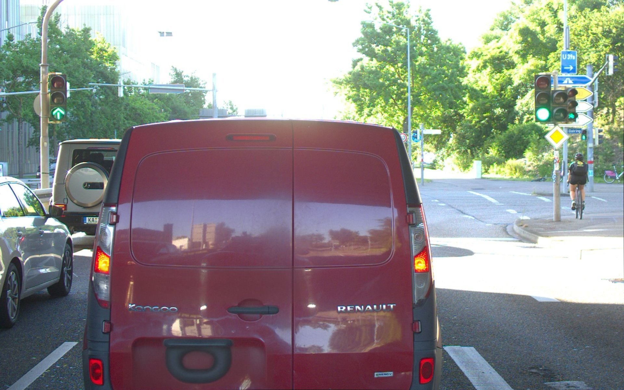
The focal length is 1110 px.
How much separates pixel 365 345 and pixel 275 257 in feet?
1.90

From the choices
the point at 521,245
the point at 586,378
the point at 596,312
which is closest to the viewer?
the point at 586,378

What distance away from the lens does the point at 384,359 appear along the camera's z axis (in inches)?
202

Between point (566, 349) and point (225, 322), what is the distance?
16.7 feet

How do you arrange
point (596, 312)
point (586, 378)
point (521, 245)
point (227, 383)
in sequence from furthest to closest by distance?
point (521, 245)
point (596, 312)
point (586, 378)
point (227, 383)

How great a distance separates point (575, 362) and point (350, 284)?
4.35 meters

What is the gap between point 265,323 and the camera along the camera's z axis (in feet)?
16.4

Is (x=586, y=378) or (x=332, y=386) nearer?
(x=332, y=386)

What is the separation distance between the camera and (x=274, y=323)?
5018 mm

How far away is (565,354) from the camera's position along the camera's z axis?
9.24 m

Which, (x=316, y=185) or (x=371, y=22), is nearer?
(x=316, y=185)

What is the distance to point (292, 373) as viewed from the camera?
5.09 meters

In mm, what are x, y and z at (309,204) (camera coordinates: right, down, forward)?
(-2, 61, 5114)

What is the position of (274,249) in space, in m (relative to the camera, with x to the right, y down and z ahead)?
(-0.16, 0.26, 5.08)

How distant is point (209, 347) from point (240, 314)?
22 centimetres

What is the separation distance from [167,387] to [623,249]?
46.7 ft

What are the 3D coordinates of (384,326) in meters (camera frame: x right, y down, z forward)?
(0.34, 0.61, 5.10)

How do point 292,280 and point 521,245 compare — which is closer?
point 292,280

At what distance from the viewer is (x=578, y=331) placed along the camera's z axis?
34.6ft

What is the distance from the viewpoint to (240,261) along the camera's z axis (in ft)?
16.7

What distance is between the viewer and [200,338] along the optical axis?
5069 mm

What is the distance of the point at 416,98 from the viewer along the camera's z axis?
73.9 metres

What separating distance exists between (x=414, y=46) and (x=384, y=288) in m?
66.4
